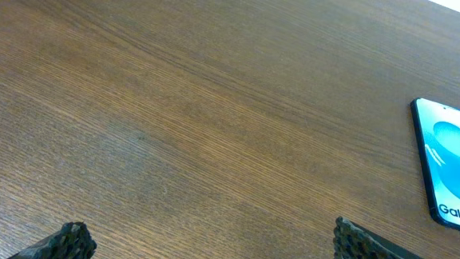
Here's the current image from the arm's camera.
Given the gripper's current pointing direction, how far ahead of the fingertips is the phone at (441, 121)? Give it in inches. 8.1 in.
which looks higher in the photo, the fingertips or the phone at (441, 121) The phone at (441, 121).
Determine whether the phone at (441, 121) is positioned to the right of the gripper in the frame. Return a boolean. True
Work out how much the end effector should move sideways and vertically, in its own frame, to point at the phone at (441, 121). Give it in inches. 10.2 in right, 1.3 in down.
